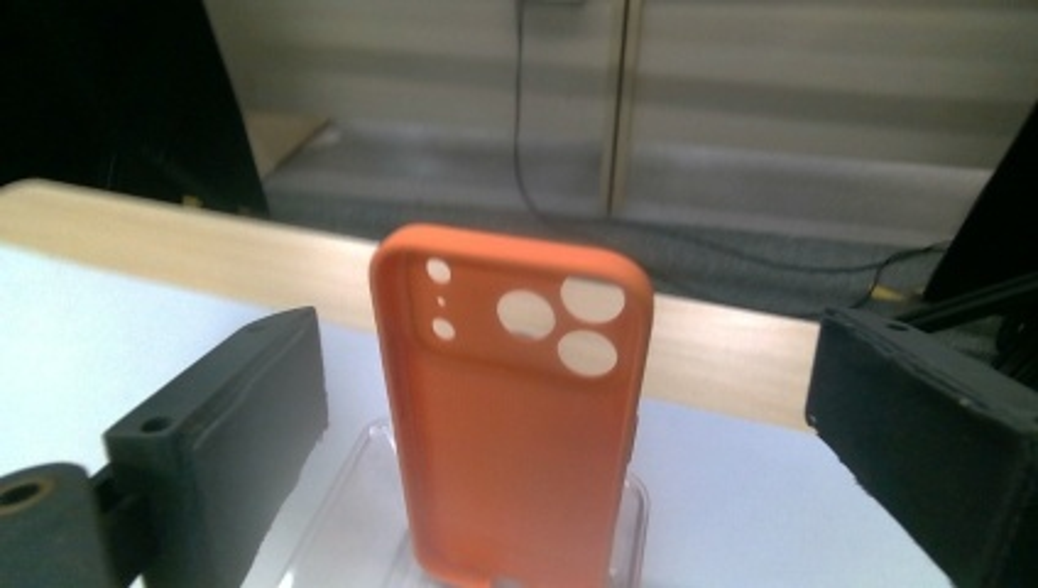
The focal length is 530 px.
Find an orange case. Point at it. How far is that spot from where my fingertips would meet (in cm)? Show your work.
Where the fingertips would meet: pixel (560, 324), depth: about 11.2 cm
Orange case: pixel (512, 388), depth: about 15.8 cm
Ahead = object depth - fingertip depth = 15.8 - 11.2 = 4.6 cm
Right of the fingertips: about -1.0 cm
Down from the fingertips: about 2.2 cm
Straight-line distance = sqrt(ahead^2 + right^2 + down^2) = sqrt(4.6^2 + (-1.0)^2 + 2.2^2) = 5.2 cm
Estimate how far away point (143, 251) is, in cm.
42.7
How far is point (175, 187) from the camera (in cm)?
140.9
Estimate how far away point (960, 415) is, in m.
0.066
